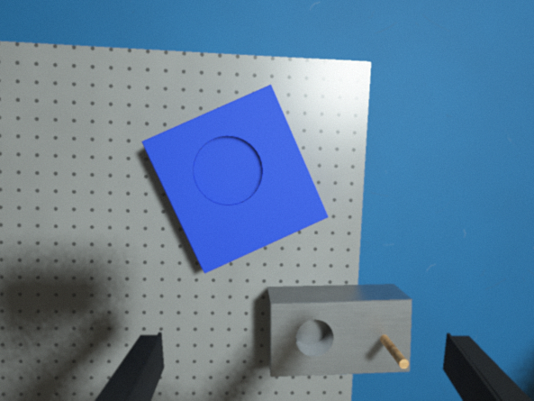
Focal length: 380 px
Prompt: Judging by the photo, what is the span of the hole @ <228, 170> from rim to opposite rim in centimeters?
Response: 3.9

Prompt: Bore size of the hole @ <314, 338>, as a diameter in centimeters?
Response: 2.2

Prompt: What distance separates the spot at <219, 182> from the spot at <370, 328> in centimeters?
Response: 12.3

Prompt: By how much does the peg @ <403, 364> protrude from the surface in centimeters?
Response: 2.7

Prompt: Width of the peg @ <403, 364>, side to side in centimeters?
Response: 0.5

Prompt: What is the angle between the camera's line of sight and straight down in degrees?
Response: 8

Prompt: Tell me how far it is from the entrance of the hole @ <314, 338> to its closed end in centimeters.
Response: 1.4

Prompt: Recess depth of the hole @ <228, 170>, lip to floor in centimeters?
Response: 0.4

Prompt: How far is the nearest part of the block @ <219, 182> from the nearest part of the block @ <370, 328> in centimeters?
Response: 3.0

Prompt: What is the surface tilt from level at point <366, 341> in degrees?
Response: 0

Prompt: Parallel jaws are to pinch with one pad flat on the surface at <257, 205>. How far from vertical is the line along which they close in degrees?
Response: 0

